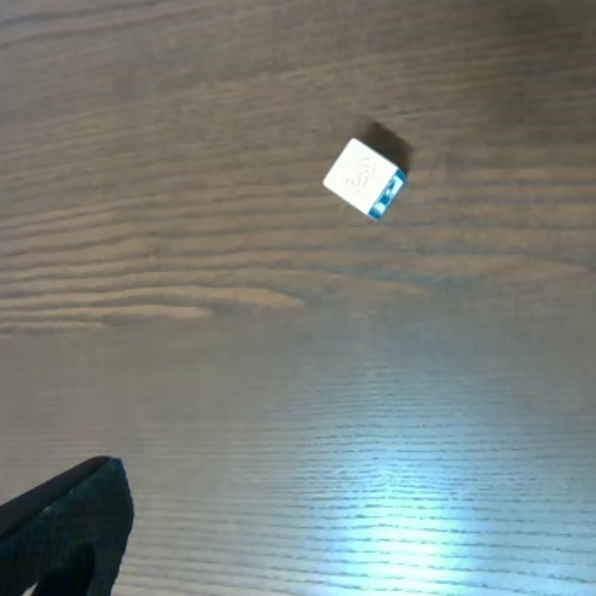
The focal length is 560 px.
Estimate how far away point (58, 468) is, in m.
0.37
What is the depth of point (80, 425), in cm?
36.8
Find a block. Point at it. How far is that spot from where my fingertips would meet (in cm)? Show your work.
Where the fingertips would meet: at (376, 490), depth ≈ 9.5 cm
Block: at (364, 179), depth ≈ 29.6 cm
Ahead = object depth - fingertip depth = 29.6 - 9.5 = 20.1 cm
Right of the fingertips ≈ -0.8 cm
Down from the fingertips ≈ -9.3 cm
Distance = √(ahead² + right² + down²) = √(20.1² + (-0.8)² + (-9.3)²) = 22.2 cm
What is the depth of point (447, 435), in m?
0.32
